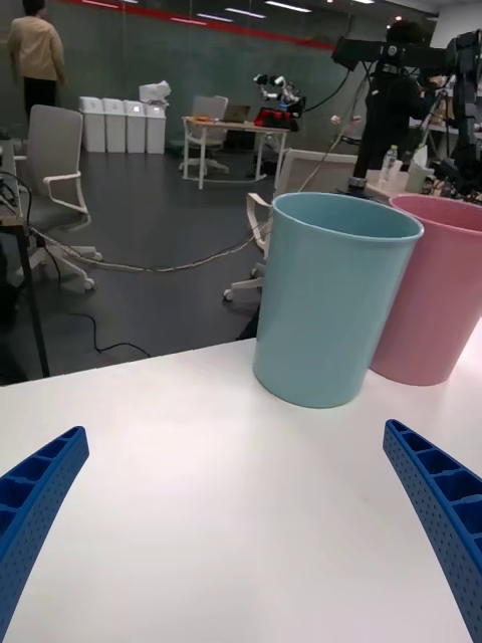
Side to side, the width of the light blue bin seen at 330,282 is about 14 cm.
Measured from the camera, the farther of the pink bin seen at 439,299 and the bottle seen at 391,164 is the bottle.
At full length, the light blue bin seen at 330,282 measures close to 26 cm.
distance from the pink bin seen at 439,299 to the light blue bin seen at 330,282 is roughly 17 cm
